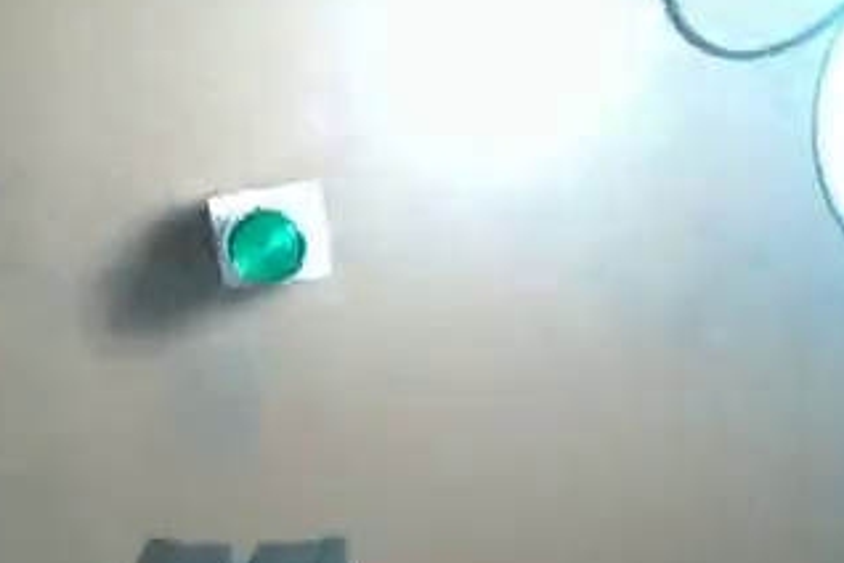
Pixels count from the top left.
1. Check whether the width of the green button is under 1.1 centimeters.
(a) Yes
(b) No
b
